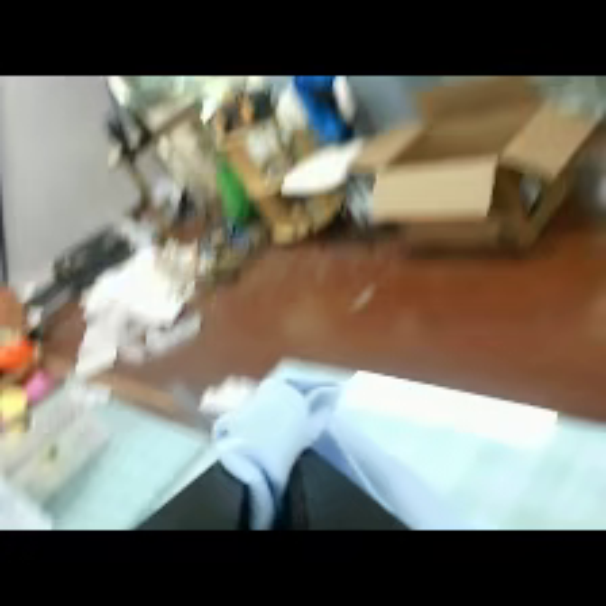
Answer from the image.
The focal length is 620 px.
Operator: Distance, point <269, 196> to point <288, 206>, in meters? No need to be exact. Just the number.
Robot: 0.05
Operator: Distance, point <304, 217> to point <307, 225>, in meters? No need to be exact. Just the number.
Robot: 0.02
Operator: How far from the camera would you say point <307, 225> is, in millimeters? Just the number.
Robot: 1389
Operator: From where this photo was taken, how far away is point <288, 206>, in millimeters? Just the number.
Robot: 1393
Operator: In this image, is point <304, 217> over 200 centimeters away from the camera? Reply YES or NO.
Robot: NO
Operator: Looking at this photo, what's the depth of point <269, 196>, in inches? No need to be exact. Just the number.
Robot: 54
